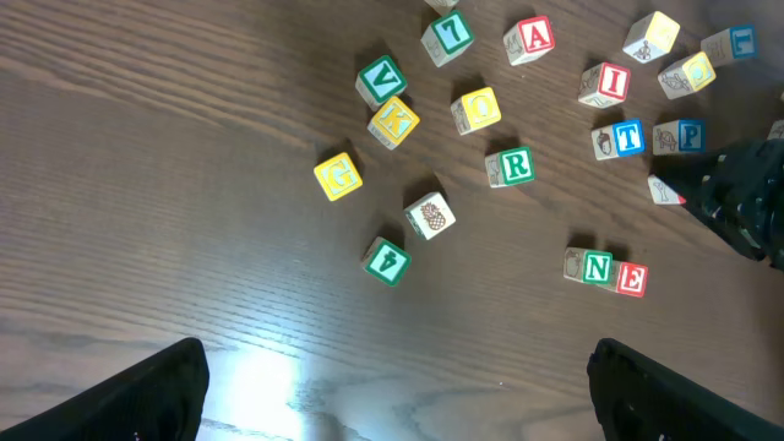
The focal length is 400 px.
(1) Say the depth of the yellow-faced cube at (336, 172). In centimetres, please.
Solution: 31.7
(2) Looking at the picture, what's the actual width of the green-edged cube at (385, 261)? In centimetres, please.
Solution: 3.6
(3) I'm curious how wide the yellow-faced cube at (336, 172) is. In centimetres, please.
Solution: 3.0
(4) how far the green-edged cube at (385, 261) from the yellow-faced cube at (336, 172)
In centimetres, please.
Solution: 8.2
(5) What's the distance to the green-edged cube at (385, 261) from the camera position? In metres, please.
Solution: 0.327
